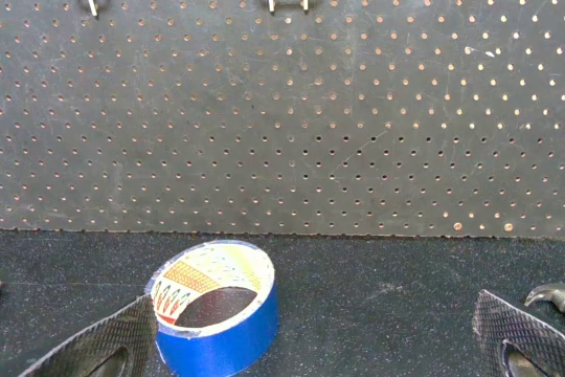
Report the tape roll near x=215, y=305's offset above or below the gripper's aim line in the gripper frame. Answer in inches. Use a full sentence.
The TCP, moving up or down in the gripper's own frame to center on the tape roll near x=215, y=305, needs to go 5.7 in down.

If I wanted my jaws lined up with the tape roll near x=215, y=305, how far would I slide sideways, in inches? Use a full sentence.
Laterally, the tape roll near x=215, y=305 lies away from the gripper tips by 3.4 in left.

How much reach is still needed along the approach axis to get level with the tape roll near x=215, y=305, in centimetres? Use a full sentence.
For the fingertips to be even with the tape roll near x=215, y=305, the arm must advance 13.2 cm.

